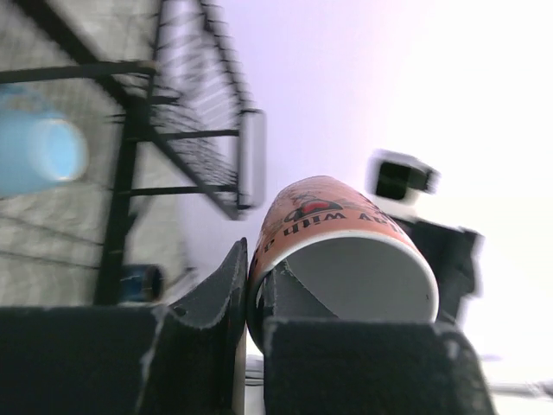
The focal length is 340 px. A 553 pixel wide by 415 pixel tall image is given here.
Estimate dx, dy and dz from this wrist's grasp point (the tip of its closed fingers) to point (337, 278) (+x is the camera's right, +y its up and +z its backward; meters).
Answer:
(0.035, -0.015, -0.009)

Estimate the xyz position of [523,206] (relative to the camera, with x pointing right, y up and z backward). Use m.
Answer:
(0.616, 0.009, -0.831)

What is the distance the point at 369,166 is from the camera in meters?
0.826

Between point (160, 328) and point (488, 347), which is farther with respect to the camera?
point (488, 347)

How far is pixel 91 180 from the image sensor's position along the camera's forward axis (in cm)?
53.8

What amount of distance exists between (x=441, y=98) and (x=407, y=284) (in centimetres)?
78.4

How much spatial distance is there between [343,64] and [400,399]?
0.852 meters

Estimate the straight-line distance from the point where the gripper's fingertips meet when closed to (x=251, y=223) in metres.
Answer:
0.733

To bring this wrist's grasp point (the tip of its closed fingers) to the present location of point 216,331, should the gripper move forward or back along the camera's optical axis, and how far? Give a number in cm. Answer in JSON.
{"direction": "back", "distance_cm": 10.7}

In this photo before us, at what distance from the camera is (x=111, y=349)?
0.032 metres

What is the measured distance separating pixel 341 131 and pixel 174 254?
503mm

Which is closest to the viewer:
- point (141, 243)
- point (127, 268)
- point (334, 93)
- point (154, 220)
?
point (127, 268)

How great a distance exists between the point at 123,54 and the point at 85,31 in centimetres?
10.2

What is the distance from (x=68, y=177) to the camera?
32.0 centimetres

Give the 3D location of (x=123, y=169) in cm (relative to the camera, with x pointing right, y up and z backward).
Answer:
(-24.7, 6.5, -54.7)

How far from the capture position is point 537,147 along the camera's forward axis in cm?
79.2

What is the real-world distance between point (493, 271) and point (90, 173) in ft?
3.150

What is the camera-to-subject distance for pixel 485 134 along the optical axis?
31.19 inches

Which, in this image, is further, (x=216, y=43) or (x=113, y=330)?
(x=216, y=43)

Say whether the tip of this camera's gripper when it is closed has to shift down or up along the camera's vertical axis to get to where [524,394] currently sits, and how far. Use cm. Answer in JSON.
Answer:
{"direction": "down", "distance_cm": 43.3}

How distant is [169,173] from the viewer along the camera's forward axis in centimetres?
81.5

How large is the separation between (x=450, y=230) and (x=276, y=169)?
590 mm

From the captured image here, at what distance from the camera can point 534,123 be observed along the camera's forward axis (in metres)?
0.778

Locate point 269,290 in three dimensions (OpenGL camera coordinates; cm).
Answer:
(-0.2, -2.2, -9.2)

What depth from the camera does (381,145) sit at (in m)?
0.814

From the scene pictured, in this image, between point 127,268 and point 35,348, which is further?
point 127,268

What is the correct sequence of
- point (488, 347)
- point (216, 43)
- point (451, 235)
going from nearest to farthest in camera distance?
point (451, 235), point (216, 43), point (488, 347)
